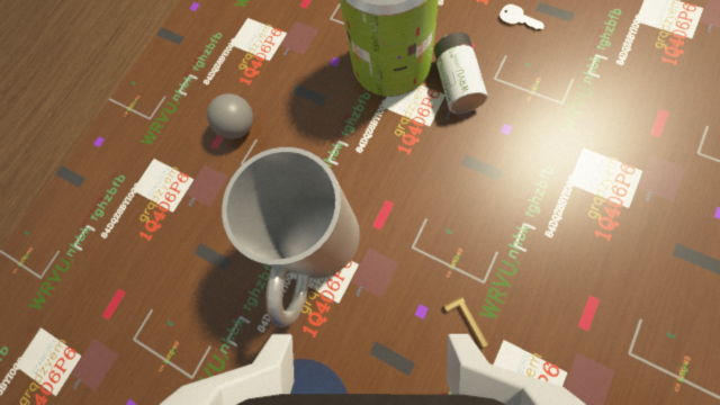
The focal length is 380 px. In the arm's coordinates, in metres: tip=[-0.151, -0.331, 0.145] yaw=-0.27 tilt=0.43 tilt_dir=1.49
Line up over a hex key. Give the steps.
Hex key: pixel (468, 318)
Going straight down, the gripper lands at: (384, 335)
Error right in the image ≈ 0.065 m
Error up in the image ≈ 0.013 m
Image right, in the arm's axes = (cos(yaw), sin(yaw)) = (cos(-0.27), sin(-0.27)) = (0.964, -0.267)
Image up, in the arm's axes = (-sin(yaw), cos(yaw)) = (0.267, 0.964)
Move = error right * image right + error up * image up = 0.065 * (0.964, -0.267) + 0.013 * (0.267, 0.964) = (0.066, -0.005) m
Goal = tip + move = (-0.151, -0.331) + (0.066, -0.005) = (-0.085, -0.336) m
Length of the move = sqrt(0.066^2 + (-0.005)^2) = 0.066 m
Lined up before moving (within 0.02 m)? 0.066 >= 0.02, so no
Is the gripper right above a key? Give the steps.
Key: pixel (518, 17)
Going straight down, the gripper lands at: (384, 335)
Error right in the image ≈ 0.131 m
Error up in the image ≈ 0.286 m
Image right, in the arm's axes = (cos(yaw), sin(yaw)) = (cos(-0.27), sin(-0.27)) = (0.964, -0.267)
Image up, in the arm's axes = (-sin(yaw), cos(yaw)) = (0.267, 0.964)
Move = error right * image right + error up * image up = 0.131 * (0.964, -0.267) + 0.286 * (0.267, 0.964) = (0.203, 0.241) m
Goal = tip + move = (-0.151, -0.331) + (0.203, 0.241) = (0.052, -0.090) m
Length of the move = sqrt(0.203^2 + 0.241^2) = 0.315 m
Lined up (within 0.02 m)? 0.315 >= 0.02, so no
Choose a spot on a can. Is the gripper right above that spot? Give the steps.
Can: pixel (390, 43)
Going straight down, the gripper lands at: (384, 335)
Error right in the image ≈ 0.011 m
Error up in the image ≈ 0.210 m
Image right, in the arm's axes = (cos(yaw), sin(yaw)) = (cos(-0.27), sin(-0.27)) = (0.964, -0.267)
Image up, in the arm's axes = (-sin(yaw), cos(yaw)) = (0.267, 0.964)
Move = error right * image right + error up * image up = 0.011 * (0.964, -0.267) + 0.210 * (0.267, 0.964) = (0.067, 0.200) m
Goal = tip + move = (-0.151, -0.331) + (0.067, 0.200) = (-0.084, -0.131) m
Length of the move = sqrt(0.067^2 + 0.200^2) = 0.211 m
Lined up (within 0.02 m)? 0.211 >= 0.02, so no
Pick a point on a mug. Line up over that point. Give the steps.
Mug: pixel (289, 222)
Going straight down, the gripper lands at: (384, 335)
Error right in the image ≈ -0.081 m
Error up in the image ≈ 0.093 m
Image right, in the arm's axes = (cos(yaw), sin(yaw)) = (cos(-0.27), sin(-0.27)) = (0.964, -0.267)
Image up, in the arm's axes = (-sin(yaw), cos(yaw)) = (0.267, 0.964)
Move = error right * image right + error up * image up = -0.081 * (0.964, -0.267) + 0.093 * (0.267, 0.964) = (-0.053, 0.111) m
Goal = tip + move = (-0.151, -0.331) + (-0.053, 0.111) = (-0.204, -0.220) m
Length of the move = sqrt((-0.053)^2 + 0.111^2) = 0.123 m
Lined up before moving (within 0.02 m)? 0.123 >= 0.02, so no
